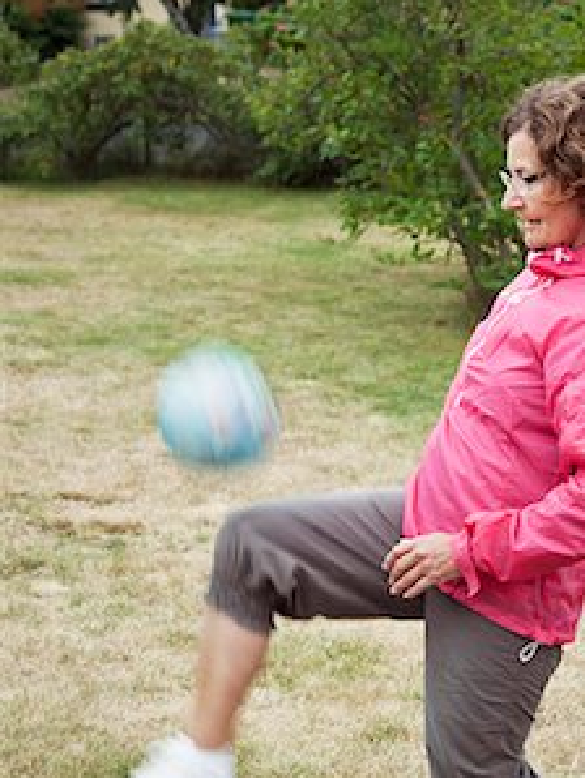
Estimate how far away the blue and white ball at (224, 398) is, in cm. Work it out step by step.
Opposite edges: (217, 344), (217, 468)
Real span: about 23.7 cm
Apparent span = 468 - 344 = 124 px
Focal length: about 1710 px
Depth = focal length * real span / apparent span = 1710 * 23.7 / 124 = 326.8 cm
